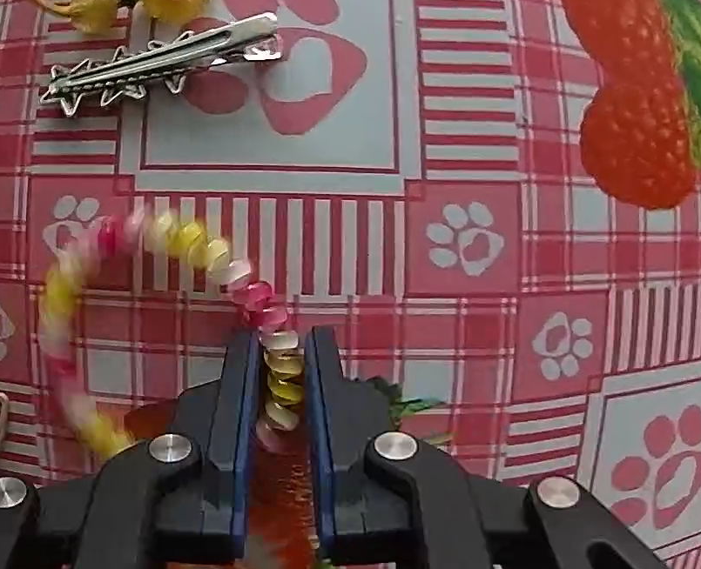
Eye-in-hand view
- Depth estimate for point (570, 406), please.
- The camera is 5.5 in from point (570, 406).
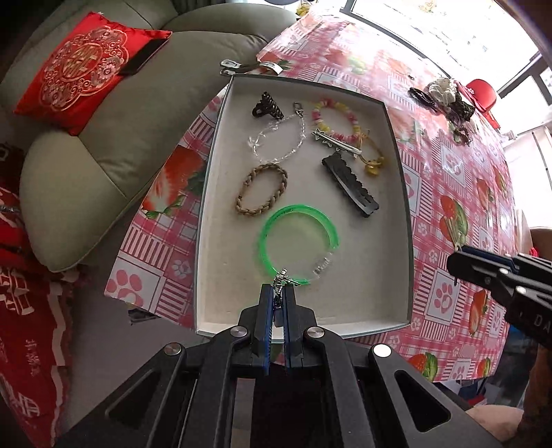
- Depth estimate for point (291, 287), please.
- The camera is 4.6 in from point (291, 287).
